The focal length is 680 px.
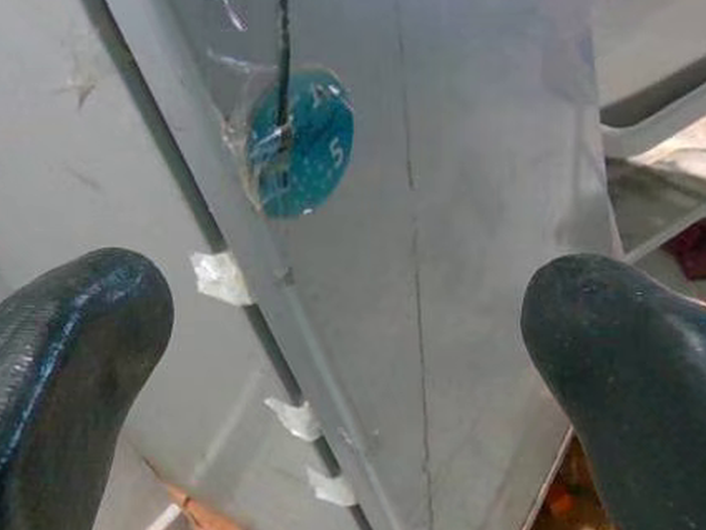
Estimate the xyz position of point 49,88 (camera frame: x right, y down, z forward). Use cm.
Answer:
(-15.3, -8.9, 32.9)

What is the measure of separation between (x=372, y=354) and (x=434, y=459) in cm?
13.6

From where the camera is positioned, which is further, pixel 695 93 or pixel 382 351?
pixel 695 93

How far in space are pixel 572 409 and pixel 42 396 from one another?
68 millimetres

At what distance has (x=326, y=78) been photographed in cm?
32.9

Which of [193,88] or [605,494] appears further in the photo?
[193,88]

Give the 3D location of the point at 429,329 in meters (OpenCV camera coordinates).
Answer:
(0.051, 0.043, 0.463)

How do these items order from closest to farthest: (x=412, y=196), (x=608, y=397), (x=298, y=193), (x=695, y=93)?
(x=608, y=397)
(x=298, y=193)
(x=412, y=196)
(x=695, y=93)

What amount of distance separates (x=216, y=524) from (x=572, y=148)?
1.876ft

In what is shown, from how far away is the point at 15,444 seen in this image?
0.059 m

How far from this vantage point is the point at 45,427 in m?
0.063

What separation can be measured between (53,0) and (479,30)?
0.898 ft

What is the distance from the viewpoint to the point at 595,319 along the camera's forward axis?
0.087 metres

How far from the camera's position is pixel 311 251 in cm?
34.8

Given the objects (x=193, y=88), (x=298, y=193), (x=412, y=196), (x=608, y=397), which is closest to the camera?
(x=608, y=397)

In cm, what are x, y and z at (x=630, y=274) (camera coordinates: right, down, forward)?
(3.5, 0.1, 8.9)

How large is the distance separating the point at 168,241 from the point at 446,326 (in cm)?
20.8

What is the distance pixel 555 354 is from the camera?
9.8 cm

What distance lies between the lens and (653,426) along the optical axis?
75 mm

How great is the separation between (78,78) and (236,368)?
215mm

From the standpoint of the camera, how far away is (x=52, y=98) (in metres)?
0.334

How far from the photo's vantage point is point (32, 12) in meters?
0.288

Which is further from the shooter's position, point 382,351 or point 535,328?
point 382,351
